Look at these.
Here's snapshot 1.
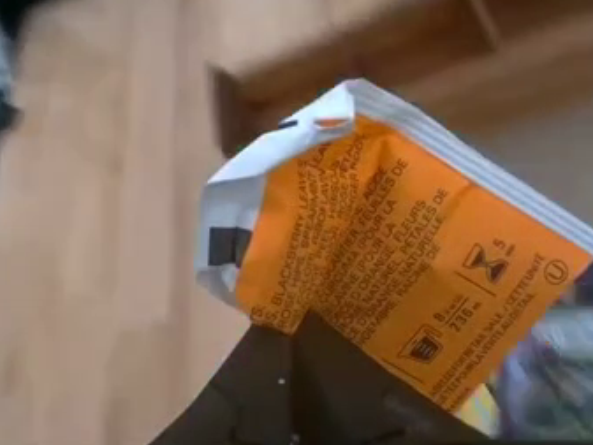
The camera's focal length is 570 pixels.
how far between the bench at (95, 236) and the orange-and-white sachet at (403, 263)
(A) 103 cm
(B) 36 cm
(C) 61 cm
B
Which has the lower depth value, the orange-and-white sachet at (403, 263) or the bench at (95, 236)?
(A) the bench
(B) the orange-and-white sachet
B
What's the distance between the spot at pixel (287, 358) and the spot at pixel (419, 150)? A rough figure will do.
4 cm
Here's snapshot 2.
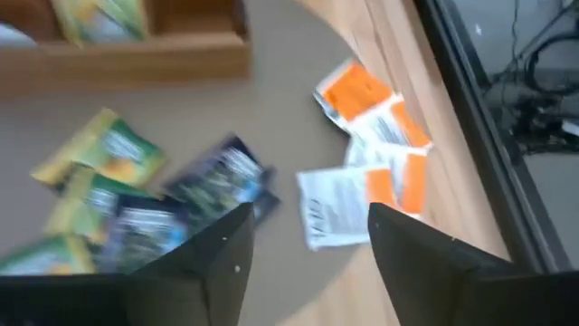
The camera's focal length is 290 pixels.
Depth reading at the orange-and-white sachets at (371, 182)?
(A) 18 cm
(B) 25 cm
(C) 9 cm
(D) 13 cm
B
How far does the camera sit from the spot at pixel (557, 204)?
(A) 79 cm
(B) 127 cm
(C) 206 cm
B
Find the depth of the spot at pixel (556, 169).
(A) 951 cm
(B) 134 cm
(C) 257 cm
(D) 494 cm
B
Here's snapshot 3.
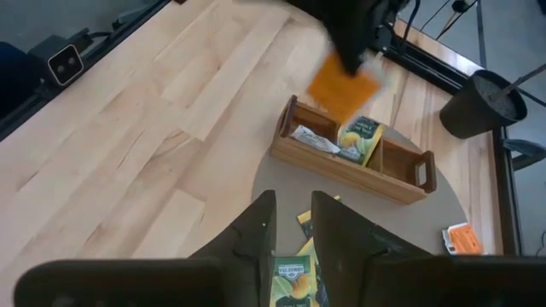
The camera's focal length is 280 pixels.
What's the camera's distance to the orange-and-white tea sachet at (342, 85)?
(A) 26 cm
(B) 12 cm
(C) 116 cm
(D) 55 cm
A
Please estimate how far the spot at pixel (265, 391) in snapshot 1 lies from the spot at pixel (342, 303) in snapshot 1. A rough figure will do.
4 cm
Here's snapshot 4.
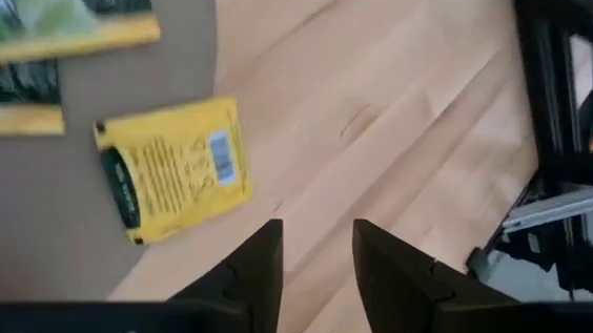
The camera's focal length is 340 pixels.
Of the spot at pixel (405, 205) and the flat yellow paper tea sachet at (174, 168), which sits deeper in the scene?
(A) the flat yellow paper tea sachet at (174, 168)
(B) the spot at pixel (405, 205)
B
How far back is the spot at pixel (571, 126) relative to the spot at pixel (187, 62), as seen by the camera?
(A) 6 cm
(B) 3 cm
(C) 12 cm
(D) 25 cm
D
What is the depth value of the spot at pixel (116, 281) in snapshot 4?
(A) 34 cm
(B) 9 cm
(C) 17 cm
C
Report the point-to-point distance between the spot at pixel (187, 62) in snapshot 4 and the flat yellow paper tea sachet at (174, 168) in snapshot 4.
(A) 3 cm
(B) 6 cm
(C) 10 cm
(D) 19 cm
B
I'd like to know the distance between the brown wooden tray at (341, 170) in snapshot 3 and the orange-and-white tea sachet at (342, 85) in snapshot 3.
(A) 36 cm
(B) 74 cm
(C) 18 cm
C
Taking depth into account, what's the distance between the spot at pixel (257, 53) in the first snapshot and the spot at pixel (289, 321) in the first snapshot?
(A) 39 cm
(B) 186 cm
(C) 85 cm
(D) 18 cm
A
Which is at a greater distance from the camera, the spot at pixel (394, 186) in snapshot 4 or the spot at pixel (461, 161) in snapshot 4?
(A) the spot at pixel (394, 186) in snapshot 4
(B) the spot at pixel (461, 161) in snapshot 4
B
